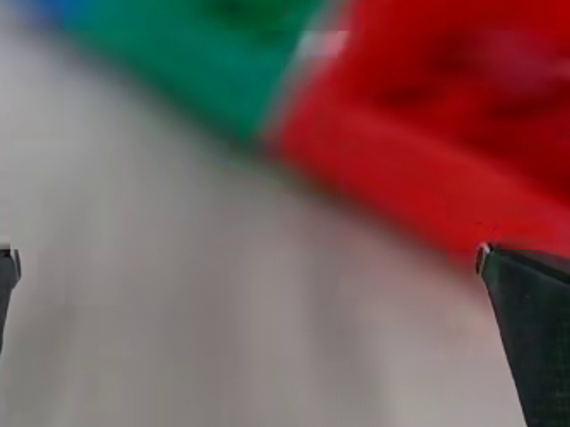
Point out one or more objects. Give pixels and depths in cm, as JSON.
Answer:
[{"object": "bins", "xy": [485, 103], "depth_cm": 25.1}]

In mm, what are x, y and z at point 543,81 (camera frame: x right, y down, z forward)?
(92, -47, 250)

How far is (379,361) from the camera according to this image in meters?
0.194

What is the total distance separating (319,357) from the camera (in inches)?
7.64

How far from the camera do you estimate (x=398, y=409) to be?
181 mm

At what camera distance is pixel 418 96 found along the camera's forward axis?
0.255 meters

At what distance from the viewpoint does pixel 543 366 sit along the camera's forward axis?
0.087m

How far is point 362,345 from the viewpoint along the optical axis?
197mm

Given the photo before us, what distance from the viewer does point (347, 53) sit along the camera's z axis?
0.737ft

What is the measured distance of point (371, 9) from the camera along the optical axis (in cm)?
22.3

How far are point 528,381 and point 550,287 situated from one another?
1.4 cm

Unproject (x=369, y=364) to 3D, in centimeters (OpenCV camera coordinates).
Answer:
(2.3, 4.2, 19.3)
